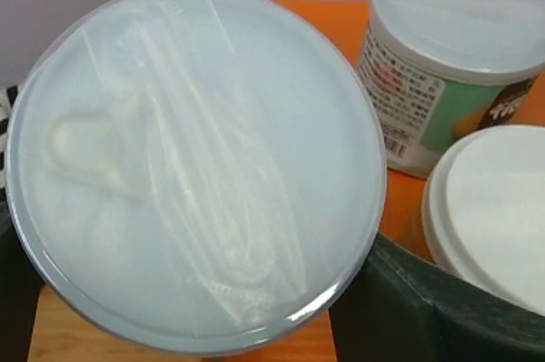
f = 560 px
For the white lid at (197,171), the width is 0.075 metres.
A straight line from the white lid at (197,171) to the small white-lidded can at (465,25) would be 0.135 metres long.
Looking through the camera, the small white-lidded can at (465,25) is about 0.194 metres away.
